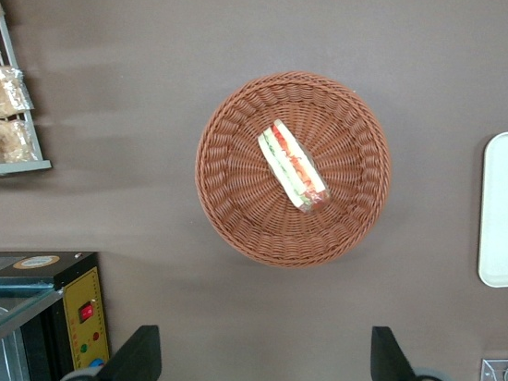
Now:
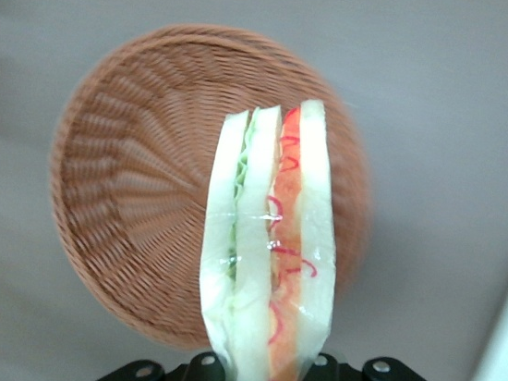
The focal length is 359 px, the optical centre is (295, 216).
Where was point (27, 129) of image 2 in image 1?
[161, 174]
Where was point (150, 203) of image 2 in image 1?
[254, 191]
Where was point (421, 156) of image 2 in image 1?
[403, 108]
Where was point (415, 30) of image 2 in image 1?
[376, 38]
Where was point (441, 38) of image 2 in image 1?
[392, 37]
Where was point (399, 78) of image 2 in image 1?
[376, 67]
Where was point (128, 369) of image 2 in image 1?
on the gripper
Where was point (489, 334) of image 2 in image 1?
[477, 197]
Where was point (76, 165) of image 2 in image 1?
[210, 182]
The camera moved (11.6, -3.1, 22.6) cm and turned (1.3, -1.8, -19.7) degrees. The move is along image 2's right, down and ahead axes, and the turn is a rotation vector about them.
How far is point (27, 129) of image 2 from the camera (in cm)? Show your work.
Same point in image 1: (161, 174)
Lens distortion: small
Without the rotation = (161, 174) rotated by (-1.3, 1.8, 19.7) degrees = (194, 142)
Shift in x = 194 - 27 = 167 px
Pixels from centre = 194 - 295 = -101 px
Depth = (focal length × move right - pixels from centre × move ahead) / shift = (359 × 11.6 - (-101) × 22.6) / 167 = (4164.4 - (-2282.6)) / 167 = 6447 / 167 = 38.6 cm
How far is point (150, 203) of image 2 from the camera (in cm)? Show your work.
Same point in image 1: (254, 191)
Lens distortion: small
Without the rotation = (254, 191) rotated by (-1.3, 1.8, 19.7) degrees = (275, 189)
Shift in x = 275 - 150 = 125 px
Pixels from centre = 275 - 295 = -20 px
Depth = (focal length × move right - pixels from centre × move ahead) / shift = (359 × 11.6 - (-20) × 22.6) / 125 = (4164.4 - (-452)) / 125 = 4616.4 / 125 = 36.9 cm
